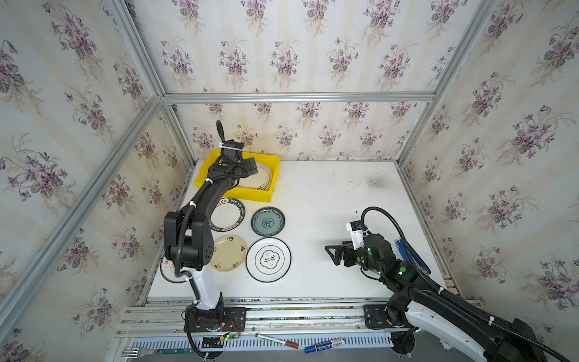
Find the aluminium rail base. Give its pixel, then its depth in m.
(300, 322), 0.740 m
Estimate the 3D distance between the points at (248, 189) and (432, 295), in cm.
80.5
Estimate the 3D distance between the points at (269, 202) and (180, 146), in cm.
54.2
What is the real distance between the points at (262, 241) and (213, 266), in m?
0.204
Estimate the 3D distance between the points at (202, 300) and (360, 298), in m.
0.546
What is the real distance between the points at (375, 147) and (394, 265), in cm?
76.5
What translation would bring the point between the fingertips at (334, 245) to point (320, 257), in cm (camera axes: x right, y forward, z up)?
-4.6, 5.2, -6.2
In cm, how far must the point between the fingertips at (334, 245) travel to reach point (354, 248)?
10.5
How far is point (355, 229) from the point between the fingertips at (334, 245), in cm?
12.9
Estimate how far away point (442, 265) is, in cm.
89.2
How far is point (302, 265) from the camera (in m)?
0.870
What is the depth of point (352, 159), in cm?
128.7
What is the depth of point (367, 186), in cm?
113.4
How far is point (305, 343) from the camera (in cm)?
70.6
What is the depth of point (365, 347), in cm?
70.4
